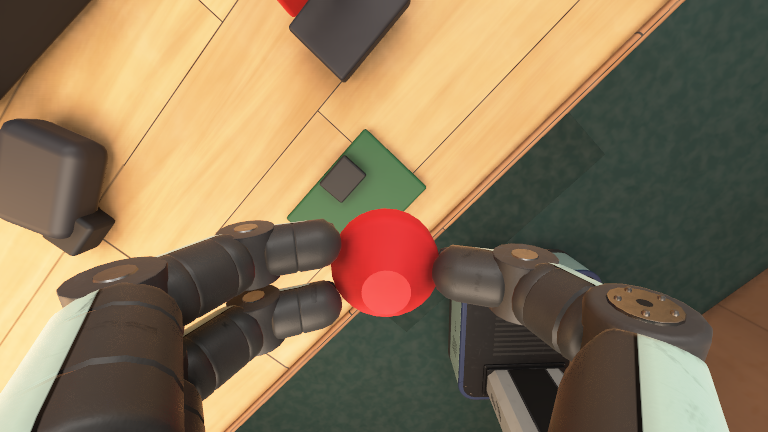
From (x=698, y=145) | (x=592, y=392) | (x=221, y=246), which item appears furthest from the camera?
(x=698, y=145)

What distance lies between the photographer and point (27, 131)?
13.07 inches

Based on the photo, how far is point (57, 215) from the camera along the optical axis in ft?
1.168

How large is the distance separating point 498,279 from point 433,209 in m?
0.297

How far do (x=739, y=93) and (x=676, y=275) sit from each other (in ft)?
2.431

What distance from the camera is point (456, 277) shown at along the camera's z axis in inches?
4.76

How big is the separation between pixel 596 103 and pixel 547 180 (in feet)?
1.048

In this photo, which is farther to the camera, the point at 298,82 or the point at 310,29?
the point at 298,82

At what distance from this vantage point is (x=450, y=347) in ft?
4.319

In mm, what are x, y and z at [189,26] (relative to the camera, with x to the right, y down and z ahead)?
(-223, -217, 348)

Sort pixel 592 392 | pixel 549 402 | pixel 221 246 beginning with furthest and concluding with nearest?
1. pixel 549 402
2. pixel 221 246
3. pixel 592 392

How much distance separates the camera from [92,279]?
0.079 m

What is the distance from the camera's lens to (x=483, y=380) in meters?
1.154

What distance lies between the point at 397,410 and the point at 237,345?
171.3cm

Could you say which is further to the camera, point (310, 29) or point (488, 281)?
point (310, 29)

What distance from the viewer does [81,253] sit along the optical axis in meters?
0.427

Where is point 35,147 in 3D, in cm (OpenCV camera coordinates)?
(-38.1, -7.5, 33.2)

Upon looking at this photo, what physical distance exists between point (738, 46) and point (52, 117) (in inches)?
73.40

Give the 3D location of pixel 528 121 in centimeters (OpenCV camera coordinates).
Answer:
(18.0, -11.8, 37.8)

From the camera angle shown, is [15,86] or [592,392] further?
[15,86]

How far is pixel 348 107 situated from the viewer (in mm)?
373

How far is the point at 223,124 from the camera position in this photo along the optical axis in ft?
1.241

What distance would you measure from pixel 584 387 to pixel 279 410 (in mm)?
1841
